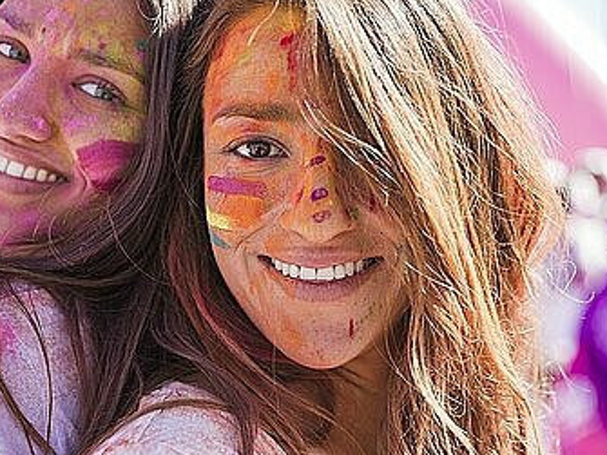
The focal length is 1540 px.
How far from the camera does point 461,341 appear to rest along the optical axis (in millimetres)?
1365

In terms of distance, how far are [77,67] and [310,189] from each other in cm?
36

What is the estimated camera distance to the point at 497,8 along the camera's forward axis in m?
3.61

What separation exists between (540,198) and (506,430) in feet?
0.72

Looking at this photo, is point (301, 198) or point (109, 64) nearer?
point (301, 198)

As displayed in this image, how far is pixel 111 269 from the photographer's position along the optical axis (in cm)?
140

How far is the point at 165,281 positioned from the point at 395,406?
234mm

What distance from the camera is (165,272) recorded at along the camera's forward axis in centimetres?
136

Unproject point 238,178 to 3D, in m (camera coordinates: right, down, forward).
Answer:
(-0.05, -0.04, 1.28)

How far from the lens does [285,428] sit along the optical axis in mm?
1270

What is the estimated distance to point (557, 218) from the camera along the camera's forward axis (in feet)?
4.84

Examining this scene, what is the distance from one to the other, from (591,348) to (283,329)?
2397mm

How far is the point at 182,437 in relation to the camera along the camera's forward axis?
3.79 ft

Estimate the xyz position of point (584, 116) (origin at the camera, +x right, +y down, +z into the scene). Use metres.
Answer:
(0.68, -0.27, 3.74)

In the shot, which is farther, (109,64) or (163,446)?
(109,64)

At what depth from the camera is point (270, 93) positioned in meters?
1.27

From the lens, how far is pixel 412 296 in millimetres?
1326

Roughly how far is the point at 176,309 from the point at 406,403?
0.22m

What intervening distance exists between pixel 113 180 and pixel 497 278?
1.24 feet

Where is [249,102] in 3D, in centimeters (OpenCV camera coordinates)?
(-5, -10, 128)

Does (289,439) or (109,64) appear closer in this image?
(289,439)
